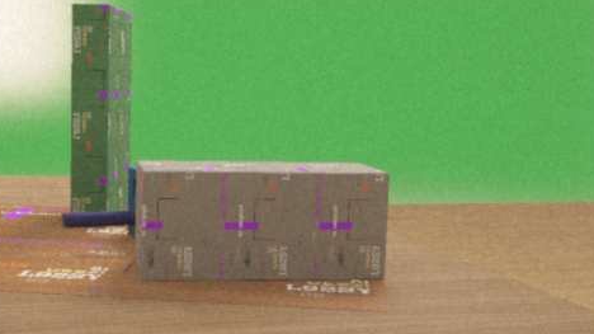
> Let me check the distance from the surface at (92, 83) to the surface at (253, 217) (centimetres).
25.1 centimeters
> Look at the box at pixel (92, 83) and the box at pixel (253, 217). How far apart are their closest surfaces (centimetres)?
14.2 centimeters
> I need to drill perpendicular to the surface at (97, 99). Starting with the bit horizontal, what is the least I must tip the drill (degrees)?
0 deg
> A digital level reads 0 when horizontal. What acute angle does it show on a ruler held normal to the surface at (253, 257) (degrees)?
0 deg
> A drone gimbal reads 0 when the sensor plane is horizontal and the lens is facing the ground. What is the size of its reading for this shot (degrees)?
85 deg
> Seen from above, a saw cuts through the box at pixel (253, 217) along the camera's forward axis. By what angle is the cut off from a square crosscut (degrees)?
13 deg
